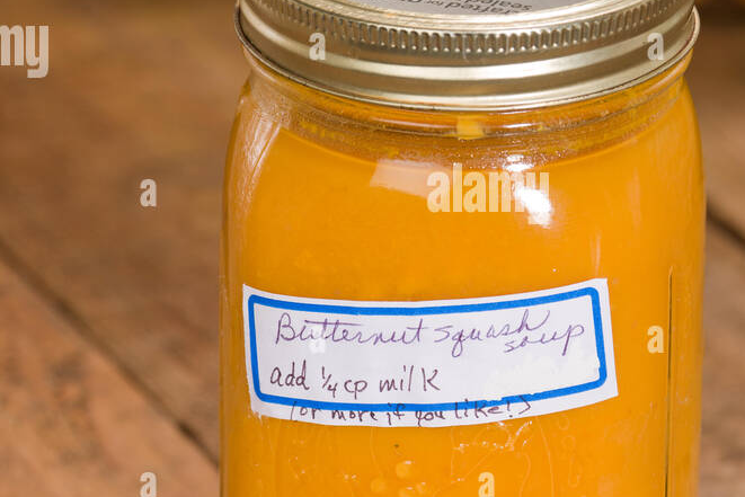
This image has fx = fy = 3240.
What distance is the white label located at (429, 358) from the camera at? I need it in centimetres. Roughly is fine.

64 centimetres

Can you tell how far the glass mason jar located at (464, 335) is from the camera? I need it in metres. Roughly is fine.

0.64 metres

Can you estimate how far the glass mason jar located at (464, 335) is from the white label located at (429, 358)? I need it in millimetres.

9 millimetres

